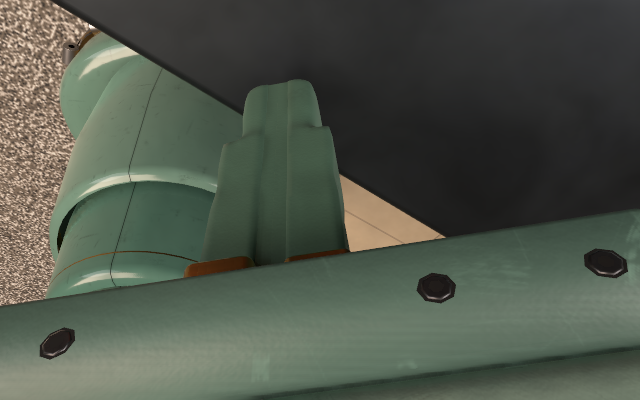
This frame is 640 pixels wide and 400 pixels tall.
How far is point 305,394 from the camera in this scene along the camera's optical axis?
5.5 cm

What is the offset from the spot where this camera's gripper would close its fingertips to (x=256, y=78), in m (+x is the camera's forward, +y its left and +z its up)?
(0.012, 0.011, 0.013)

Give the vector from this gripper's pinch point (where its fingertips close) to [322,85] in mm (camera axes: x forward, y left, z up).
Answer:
(14, -12, 11)

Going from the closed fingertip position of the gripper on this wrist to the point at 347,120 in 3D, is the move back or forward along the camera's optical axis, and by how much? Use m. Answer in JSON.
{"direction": "forward", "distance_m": 0.023}

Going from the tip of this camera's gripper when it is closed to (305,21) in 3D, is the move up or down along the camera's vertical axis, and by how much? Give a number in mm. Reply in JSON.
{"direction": "up", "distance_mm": 28}

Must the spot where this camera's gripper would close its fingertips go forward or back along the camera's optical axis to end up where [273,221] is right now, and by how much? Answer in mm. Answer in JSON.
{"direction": "back", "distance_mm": 54}

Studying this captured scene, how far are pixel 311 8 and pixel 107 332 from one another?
11.5 centimetres

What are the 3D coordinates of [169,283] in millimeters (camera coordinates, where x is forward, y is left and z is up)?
(69, 22, -12)

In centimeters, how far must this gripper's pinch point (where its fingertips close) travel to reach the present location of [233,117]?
47.6

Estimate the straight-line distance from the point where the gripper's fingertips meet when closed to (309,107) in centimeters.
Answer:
2.2

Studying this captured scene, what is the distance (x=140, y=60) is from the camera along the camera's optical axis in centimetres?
70.0

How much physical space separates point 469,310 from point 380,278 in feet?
0.039

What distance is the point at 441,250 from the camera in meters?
0.065

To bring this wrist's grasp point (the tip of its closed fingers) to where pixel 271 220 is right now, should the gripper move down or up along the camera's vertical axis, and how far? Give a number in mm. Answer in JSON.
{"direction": "down", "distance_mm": 32}

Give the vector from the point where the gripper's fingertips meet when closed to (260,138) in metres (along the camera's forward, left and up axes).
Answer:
(-0.031, 0.004, -0.012)

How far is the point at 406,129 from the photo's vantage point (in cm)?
17.6

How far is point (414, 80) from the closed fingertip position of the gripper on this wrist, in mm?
47

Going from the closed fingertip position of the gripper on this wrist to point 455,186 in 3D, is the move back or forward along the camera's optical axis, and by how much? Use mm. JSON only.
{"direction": "forward", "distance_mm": 45}

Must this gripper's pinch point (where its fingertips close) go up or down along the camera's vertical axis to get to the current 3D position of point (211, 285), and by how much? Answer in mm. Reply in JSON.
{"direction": "down", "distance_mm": 40}

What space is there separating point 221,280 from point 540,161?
157 millimetres
